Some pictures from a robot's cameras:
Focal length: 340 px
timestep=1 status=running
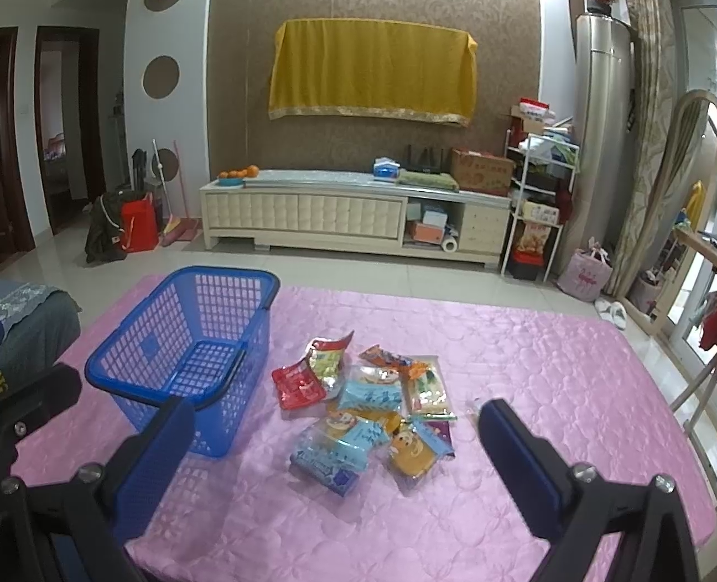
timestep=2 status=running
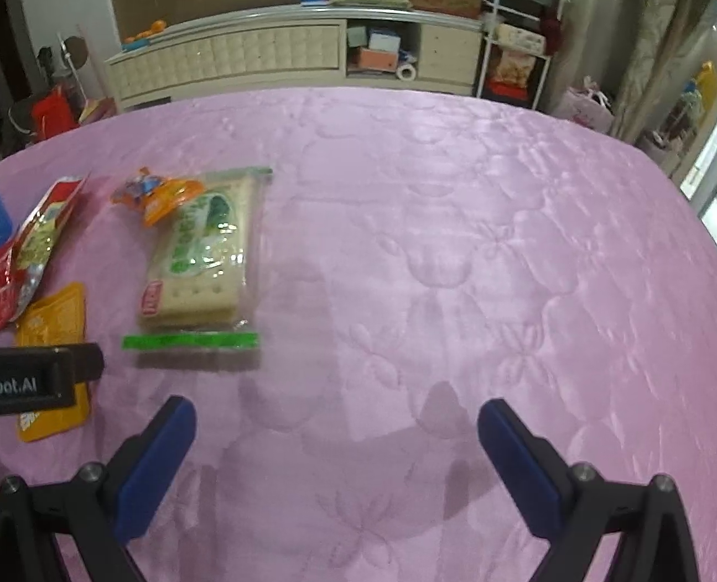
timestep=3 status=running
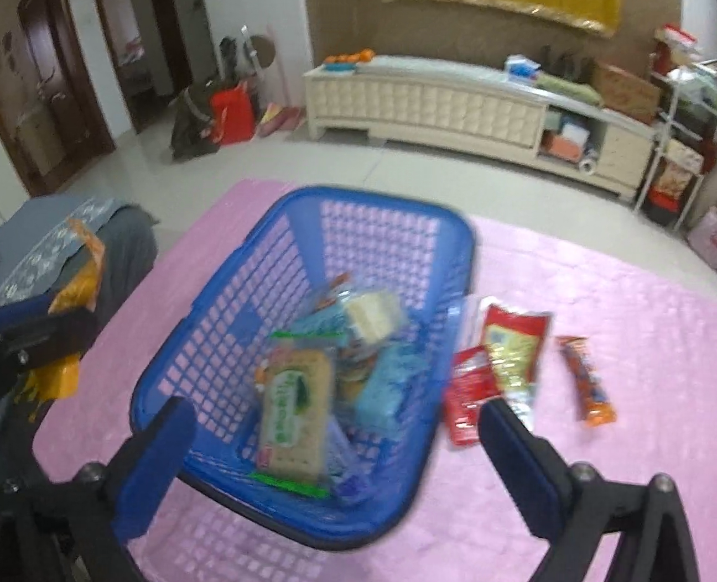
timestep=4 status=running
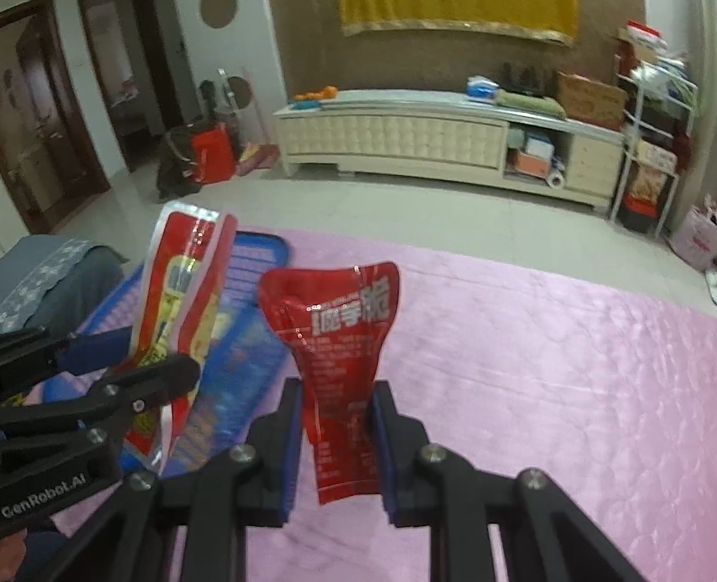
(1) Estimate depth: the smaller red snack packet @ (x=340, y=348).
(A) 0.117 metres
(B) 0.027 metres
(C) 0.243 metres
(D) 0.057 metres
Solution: (A)
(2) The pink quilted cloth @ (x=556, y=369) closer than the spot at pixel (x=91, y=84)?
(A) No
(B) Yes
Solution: (B)
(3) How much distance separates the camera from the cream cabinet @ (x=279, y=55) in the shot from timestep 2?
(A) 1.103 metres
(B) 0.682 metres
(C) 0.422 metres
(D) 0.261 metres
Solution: (A)
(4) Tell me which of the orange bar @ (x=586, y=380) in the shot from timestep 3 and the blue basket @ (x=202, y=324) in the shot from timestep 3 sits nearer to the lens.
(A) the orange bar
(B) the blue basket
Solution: (B)
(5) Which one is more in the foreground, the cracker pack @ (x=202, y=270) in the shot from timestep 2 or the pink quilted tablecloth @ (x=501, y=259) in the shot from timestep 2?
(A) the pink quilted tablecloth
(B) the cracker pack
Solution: (B)
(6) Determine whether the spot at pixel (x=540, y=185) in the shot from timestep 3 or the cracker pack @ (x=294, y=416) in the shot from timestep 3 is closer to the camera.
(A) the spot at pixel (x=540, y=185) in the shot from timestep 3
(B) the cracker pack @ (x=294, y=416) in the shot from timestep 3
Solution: (B)
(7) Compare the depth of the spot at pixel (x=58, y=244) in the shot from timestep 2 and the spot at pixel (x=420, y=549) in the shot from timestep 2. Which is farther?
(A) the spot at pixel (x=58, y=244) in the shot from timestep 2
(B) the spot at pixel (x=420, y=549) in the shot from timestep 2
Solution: (A)
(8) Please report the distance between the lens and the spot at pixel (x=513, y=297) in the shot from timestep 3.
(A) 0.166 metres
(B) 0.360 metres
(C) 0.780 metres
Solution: (B)
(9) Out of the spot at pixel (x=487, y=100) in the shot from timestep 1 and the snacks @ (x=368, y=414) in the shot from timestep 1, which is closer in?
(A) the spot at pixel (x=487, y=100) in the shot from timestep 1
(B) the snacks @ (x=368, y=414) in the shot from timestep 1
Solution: (B)
